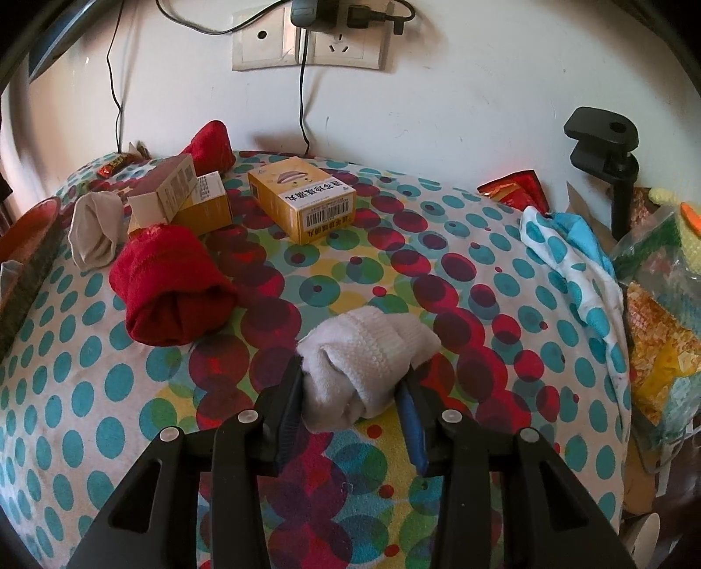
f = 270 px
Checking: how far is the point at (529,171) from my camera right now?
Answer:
roughly 219 mm
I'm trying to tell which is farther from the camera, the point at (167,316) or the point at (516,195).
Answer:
the point at (516,195)
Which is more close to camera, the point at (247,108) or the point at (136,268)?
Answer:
the point at (136,268)
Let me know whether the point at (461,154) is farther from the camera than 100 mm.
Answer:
yes
